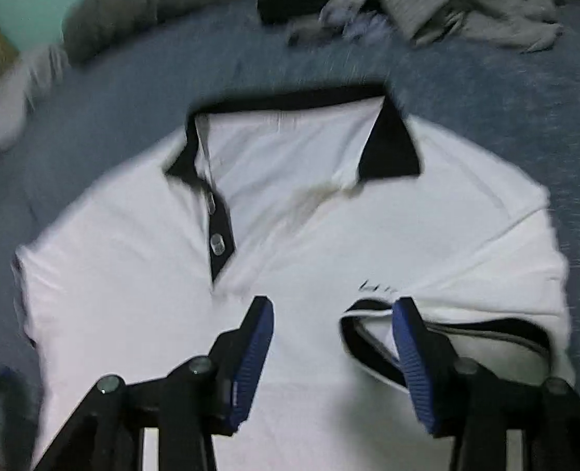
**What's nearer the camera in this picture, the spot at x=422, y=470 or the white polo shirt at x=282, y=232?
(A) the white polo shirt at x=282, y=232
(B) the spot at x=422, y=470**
(B)

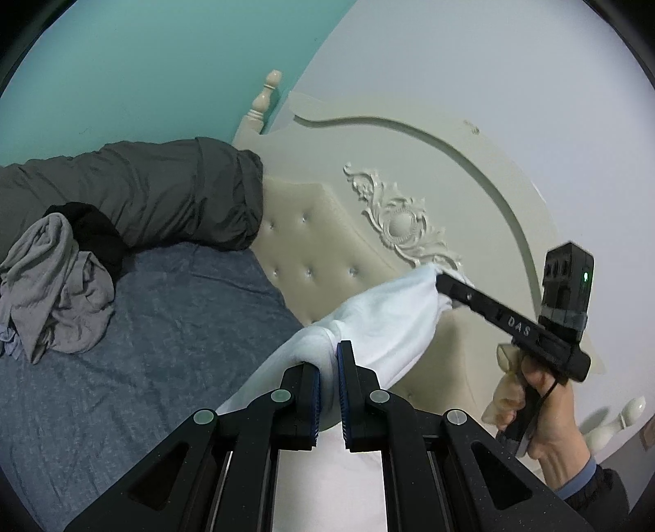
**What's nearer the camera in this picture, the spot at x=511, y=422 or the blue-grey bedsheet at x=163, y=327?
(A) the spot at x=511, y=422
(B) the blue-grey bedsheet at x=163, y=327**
(A)

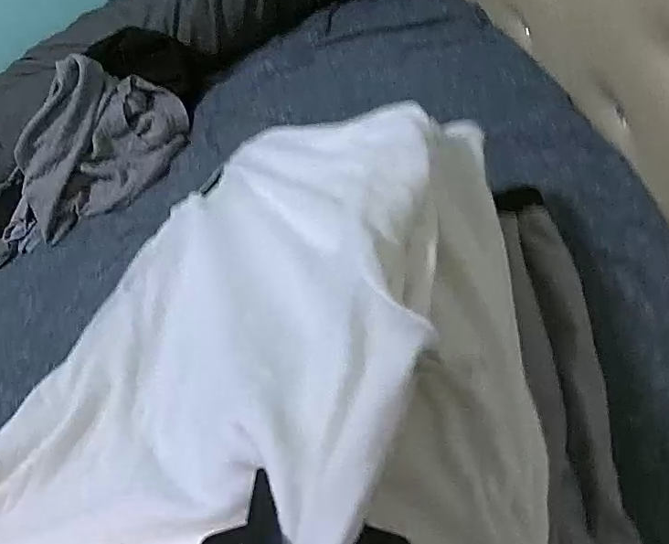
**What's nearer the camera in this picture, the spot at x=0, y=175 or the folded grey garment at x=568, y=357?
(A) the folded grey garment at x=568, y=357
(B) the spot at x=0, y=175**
(A)

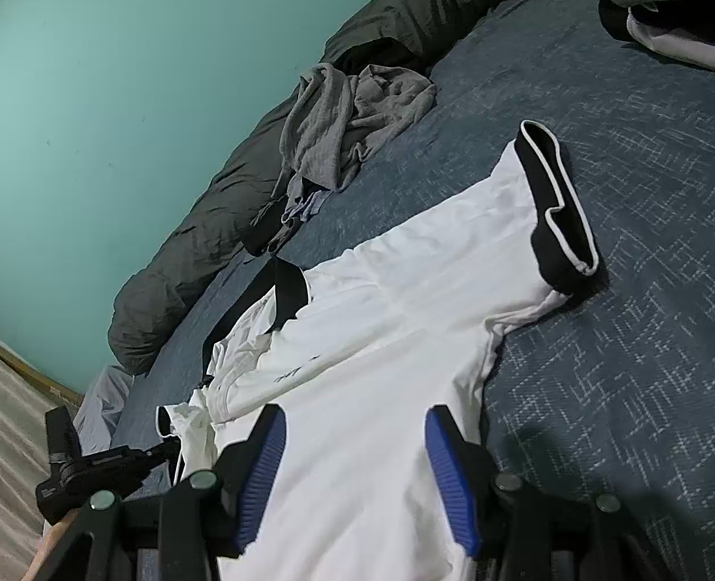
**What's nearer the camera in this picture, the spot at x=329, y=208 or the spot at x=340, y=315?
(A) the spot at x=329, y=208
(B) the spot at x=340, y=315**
(B)

